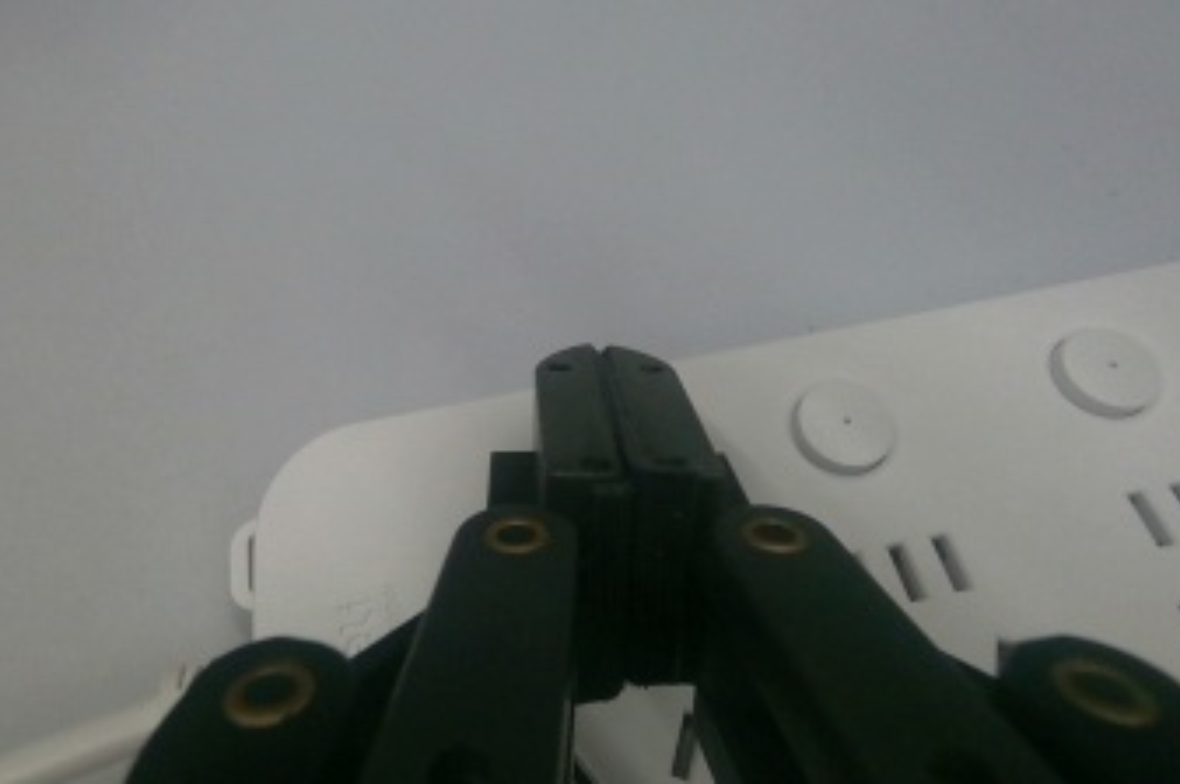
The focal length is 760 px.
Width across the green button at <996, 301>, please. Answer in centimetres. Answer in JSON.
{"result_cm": null}
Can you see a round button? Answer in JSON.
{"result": true}
